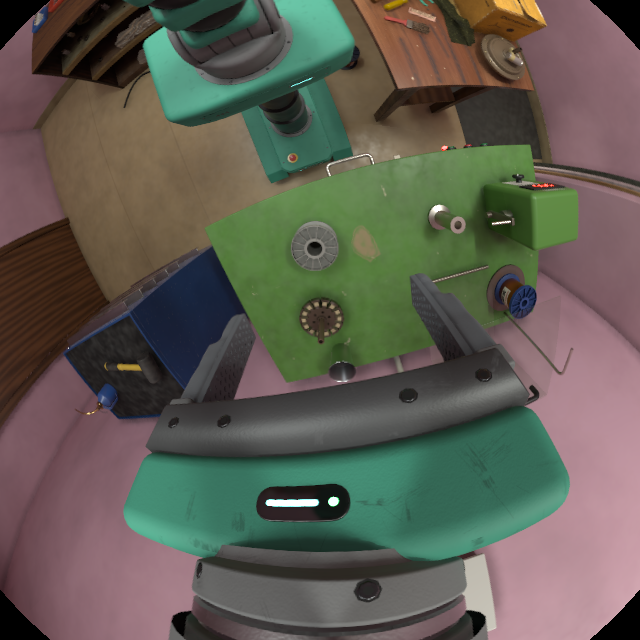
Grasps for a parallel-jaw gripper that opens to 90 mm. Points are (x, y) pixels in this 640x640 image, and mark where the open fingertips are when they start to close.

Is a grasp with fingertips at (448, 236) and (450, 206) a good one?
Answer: Yes

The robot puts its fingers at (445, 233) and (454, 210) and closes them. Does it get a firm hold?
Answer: Yes

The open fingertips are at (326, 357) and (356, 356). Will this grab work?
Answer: Yes

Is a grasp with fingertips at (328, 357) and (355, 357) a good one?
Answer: Yes

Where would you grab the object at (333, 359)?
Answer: [[327, 359], [355, 354]]

